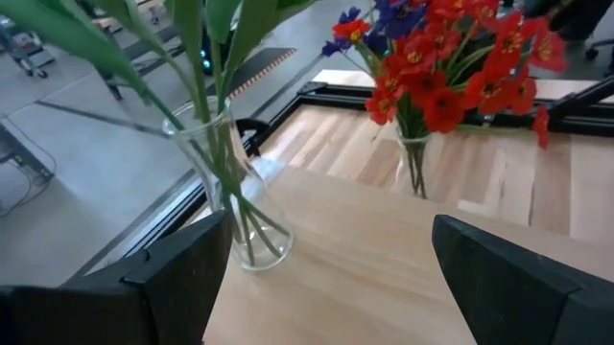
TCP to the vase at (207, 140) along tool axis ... 9.8 centimetres.
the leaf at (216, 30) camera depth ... 17.5 centimetres.
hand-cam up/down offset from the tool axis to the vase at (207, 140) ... 0.8 centimetres up.
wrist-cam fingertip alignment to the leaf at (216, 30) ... 6.3 centimetres to the left, 7.3 centimetres up.
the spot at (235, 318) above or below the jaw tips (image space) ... Below.
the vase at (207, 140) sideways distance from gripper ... 7.5 centimetres to the left.
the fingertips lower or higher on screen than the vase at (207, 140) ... Lower.
